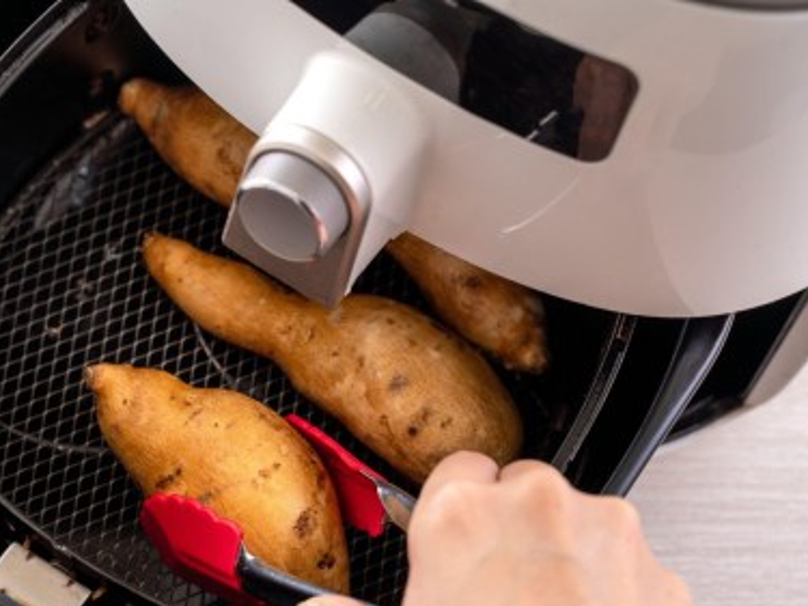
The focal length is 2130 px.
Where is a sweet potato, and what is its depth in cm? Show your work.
Position in the image: (425, 264)
Edges: (123, 91), (546, 346)
Span in the image = sqrt((546 - 123)^2 + (346 - 91)^2) = 494 px
Actual span: about 18.0 cm
Depth = focal length * actual span / span in the image = 2130 * 18.0 / 494 = 77.6 cm
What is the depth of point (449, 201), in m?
0.655
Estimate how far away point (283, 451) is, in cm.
73.4
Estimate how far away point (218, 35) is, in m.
0.665
